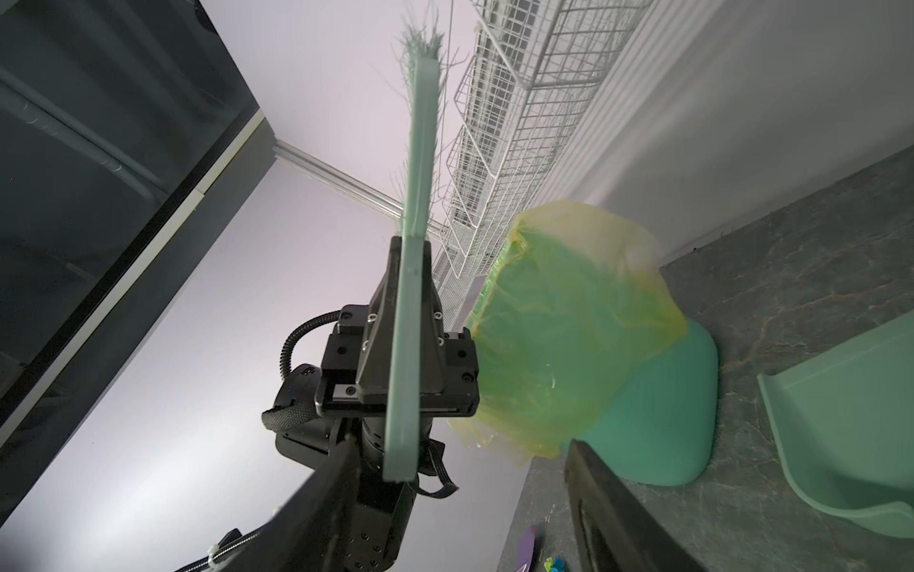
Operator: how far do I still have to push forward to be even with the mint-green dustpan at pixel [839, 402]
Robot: 4.3 in.
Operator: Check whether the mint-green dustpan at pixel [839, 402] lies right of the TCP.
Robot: Yes.
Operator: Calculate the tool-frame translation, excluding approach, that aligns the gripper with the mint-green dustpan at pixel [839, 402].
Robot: Right 11.2 in; down 3.9 in.
